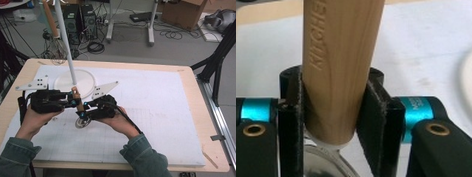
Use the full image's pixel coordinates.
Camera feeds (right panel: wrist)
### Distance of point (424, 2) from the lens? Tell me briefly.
I'd say 17.3 inches.

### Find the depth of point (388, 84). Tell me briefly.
I'd say 12.3 inches.

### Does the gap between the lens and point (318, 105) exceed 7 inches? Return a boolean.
False

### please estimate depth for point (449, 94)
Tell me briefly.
The depth is 12.0 inches.

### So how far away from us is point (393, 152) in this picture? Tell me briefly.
That's 2.9 inches.

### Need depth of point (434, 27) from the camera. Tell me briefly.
Around 15.5 inches.

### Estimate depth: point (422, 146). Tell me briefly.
About 2.5 inches.

